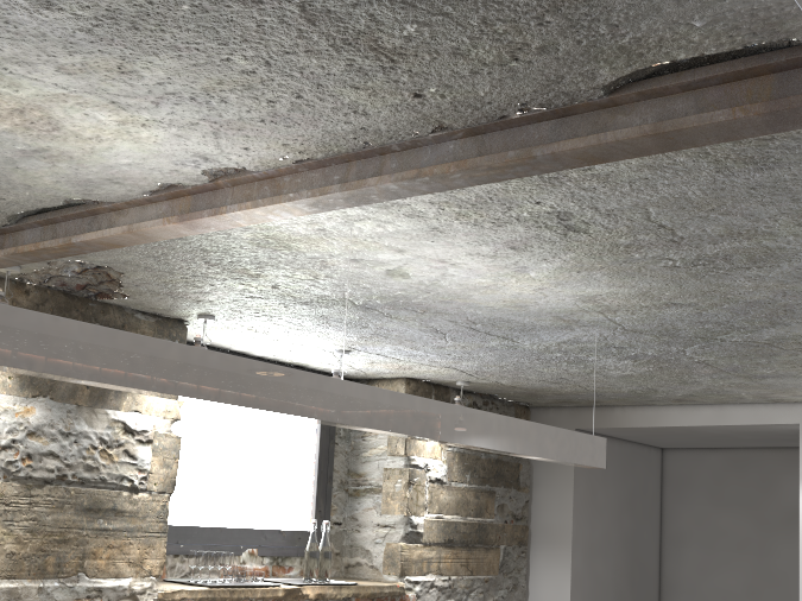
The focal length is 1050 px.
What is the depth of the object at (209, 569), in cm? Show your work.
Endpoints: (189, 567), (234, 567)
True size ≈ 19.3 cm
Size in the image = 234 - 189 = 45 px
Depth = focal length × true size / size in the image = 1050 × 19.3 / 45 = 450.3 cm
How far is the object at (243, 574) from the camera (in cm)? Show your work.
Endpoints: (221, 573), (264, 574)
True size ≈ 19.4 cm
Size in the image = √((264 - 221)² + (574 - 573)²) = 43 px
Depth = focal length × true size / size in the image = 1050 × 19.4 / 43 = 473.7 cm
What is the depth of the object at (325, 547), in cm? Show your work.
Endpoints: (328, 519), (324, 581)
True size ≈ 30.1 cm
Size in the image = √((328 - 324)² + (581 - 519)²) = 62 px
Depth = focal length × true size / size in the image = 1050 × 30.1 / 62 = 509.8 cm
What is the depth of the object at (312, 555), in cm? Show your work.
Endpoints: (313, 520), (310, 581)
True size ≈ 29.4 cm
Size in the image = √((313 - 310)² + (581 - 520)²) = 61 px
Depth = focal length × true size / size in the image = 1050 × 29.4 / 61 = 506.1 cm
